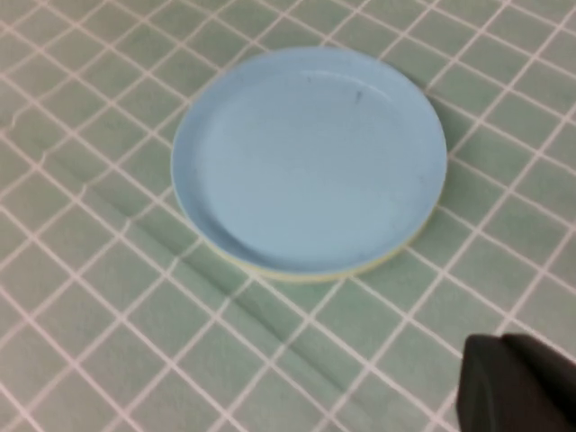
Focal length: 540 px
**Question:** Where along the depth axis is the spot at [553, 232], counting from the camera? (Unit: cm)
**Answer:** 36.2 centimeters

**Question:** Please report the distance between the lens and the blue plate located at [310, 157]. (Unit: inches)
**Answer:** 15.7 inches

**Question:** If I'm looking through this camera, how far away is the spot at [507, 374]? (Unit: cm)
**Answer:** 9.4 centimeters

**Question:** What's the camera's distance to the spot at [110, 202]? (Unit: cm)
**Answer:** 40.1 centimeters

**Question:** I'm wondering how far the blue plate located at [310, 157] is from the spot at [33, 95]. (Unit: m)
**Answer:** 0.239 meters

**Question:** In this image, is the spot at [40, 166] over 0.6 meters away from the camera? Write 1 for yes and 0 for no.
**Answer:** 0

